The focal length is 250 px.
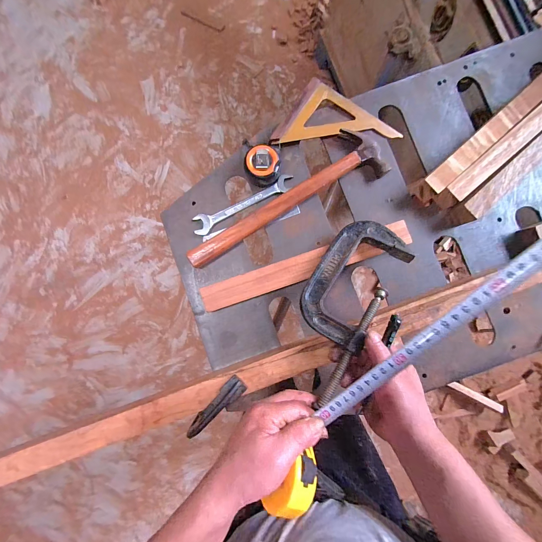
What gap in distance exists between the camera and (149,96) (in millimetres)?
1276

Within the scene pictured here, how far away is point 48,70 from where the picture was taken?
1264 millimetres

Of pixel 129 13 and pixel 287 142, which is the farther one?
pixel 129 13

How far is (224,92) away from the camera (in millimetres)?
1282

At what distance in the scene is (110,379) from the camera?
1211mm

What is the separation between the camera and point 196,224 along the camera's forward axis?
0.434 metres

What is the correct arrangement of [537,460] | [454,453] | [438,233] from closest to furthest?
[454,453]
[438,233]
[537,460]

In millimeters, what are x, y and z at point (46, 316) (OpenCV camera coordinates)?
(-1082, 220, 1231)

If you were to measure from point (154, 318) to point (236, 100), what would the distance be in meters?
1.150

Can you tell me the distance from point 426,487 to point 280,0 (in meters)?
1.914

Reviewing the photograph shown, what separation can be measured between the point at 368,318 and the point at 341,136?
0.305 meters

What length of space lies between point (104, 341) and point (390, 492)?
1284mm

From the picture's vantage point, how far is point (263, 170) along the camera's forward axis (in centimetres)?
40.8

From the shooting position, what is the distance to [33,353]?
1.242 m

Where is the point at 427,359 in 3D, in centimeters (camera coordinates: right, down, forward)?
(25.4, 14.5, 41.5)

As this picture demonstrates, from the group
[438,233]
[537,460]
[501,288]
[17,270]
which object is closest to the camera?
[501,288]

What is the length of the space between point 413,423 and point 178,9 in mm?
1899

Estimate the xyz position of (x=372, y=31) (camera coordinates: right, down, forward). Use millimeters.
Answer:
(356, -837, 892)

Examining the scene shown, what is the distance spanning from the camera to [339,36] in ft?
3.515

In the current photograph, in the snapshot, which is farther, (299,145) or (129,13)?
(129,13)

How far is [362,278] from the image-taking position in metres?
0.427

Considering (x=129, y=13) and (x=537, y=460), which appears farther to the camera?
(x=129, y=13)

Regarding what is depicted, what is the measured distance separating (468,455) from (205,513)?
1336 millimetres
